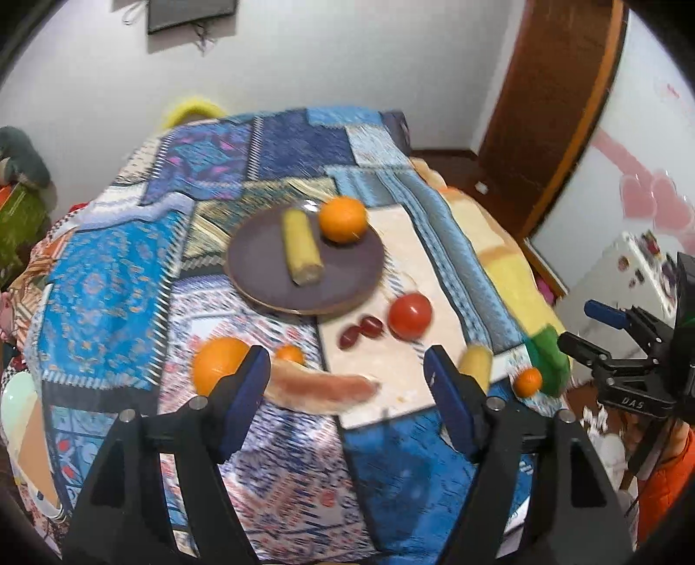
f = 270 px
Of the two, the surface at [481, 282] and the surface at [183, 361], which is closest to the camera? Looking at the surface at [481, 282] and the surface at [183, 361], what sits nearer the lens is the surface at [183, 361].
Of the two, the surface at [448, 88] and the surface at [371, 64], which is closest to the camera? Looking at the surface at [448, 88] and the surface at [371, 64], what sits nearer the lens is the surface at [371, 64].
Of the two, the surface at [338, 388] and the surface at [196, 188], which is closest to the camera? Looking at the surface at [338, 388] and the surface at [196, 188], what sits nearer the lens is the surface at [338, 388].
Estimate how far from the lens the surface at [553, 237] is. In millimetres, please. The surface at [553, 237] lies at roughly 1051 mm from the camera.
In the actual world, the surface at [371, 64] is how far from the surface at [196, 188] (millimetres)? The distance from the surface at [371, 64] to the surface at [196, 188] is 1310 mm.
